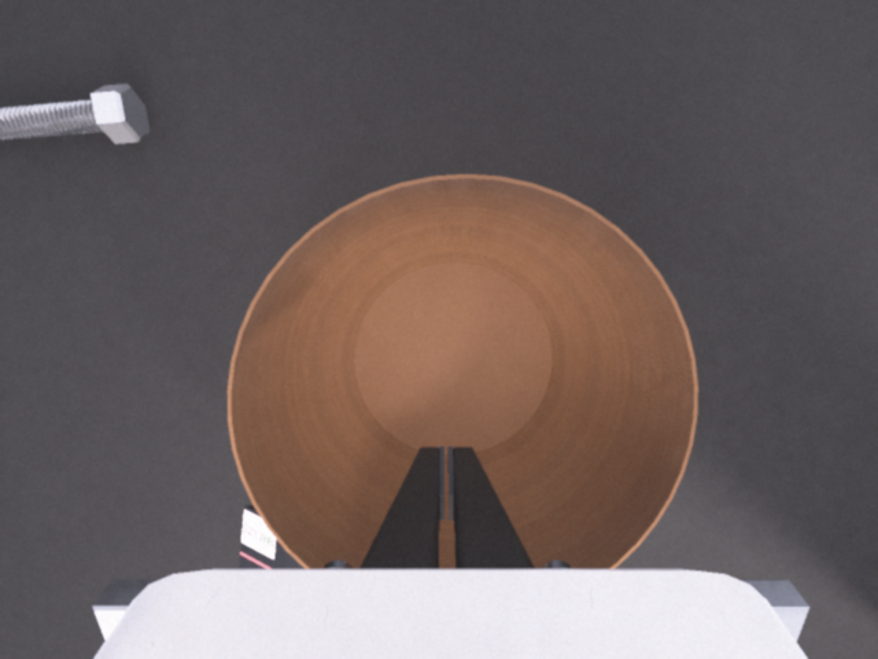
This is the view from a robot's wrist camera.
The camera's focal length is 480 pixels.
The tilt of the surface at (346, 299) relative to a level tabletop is 55°.
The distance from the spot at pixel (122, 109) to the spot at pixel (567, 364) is 202 millimeters.
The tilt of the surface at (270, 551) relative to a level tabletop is 26°.
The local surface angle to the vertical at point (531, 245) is 29°.
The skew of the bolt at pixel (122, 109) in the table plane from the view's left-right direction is 5°.
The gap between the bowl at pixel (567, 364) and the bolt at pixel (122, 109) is 95 millimeters.
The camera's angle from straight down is 10°.
